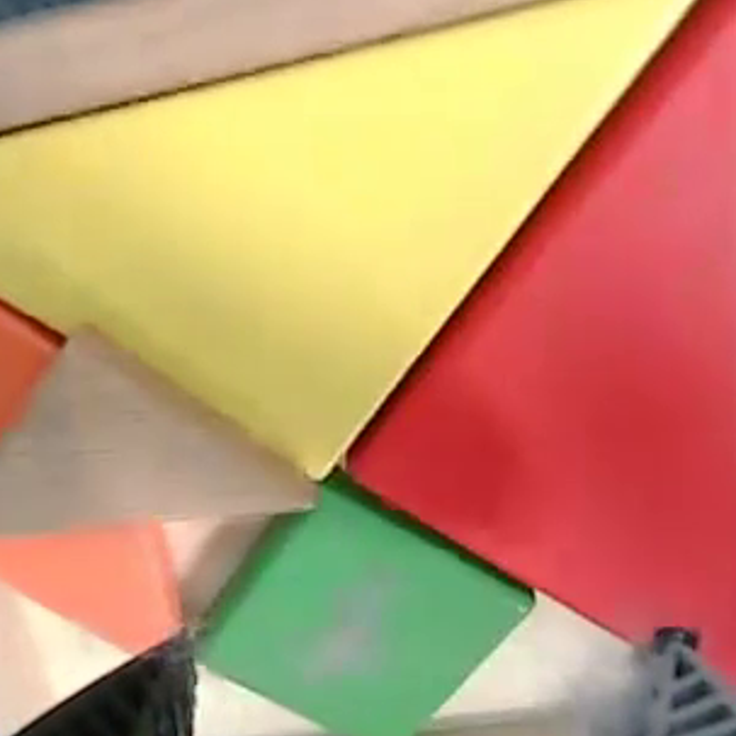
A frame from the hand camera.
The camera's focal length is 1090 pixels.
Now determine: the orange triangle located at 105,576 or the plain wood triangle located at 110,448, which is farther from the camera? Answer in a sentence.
The orange triangle is further.
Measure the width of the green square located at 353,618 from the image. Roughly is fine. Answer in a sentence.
I'd put it at 35mm.
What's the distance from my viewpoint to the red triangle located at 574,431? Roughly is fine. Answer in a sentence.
The camera is 132mm from the red triangle located at 574,431.
